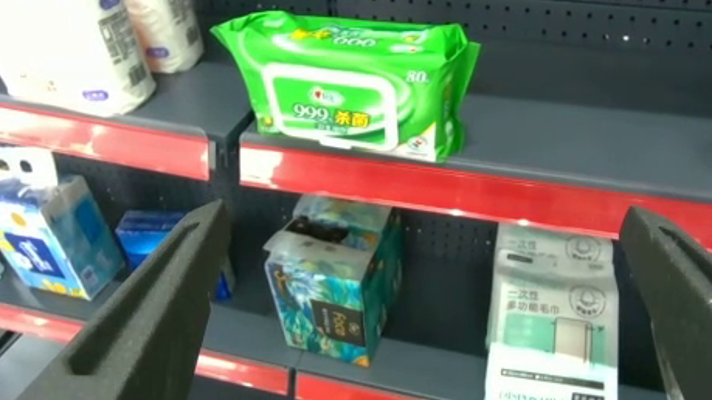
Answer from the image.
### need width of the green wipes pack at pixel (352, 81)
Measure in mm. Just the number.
107

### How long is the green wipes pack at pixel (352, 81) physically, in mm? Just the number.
187

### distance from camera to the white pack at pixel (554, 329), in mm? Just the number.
701

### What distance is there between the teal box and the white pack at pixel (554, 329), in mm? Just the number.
304

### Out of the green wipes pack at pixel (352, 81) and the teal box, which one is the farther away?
teal box

